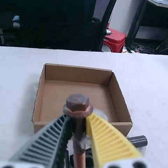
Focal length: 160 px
Input: How far back from the lens is the spot at (85, 69)?
1. 8.4 cm
2. 13.5 cm
3. 34.8 cm
4. 21.7 cm
Output: 3
Input: Tell me: the spot at (114, 38) or the coppery hex-head metal bolt at (77, 105), which is nearer the camera?
1. the spot at (114, 38)
2. the coppery hex-head metal bolt at (77, 105)
Output: 2
Input: What is the depth value of the spot at (159, 34)?
1. 1478.5 cm
2. 206.3 cm
3. 766.8 cm
4. 397.7 cm
Output: 2
Input: From the camera, how far is the spot at (146, 130)?
1. 30.4 cm
2. 55.5 cm
Output: 1
Input: How far away from the viewer does the spot at (1, 140) sit?
1. 5.8 cm
2. 11.8 cm
3. 49.5 cm
4. 24.2 cm
Output: 4
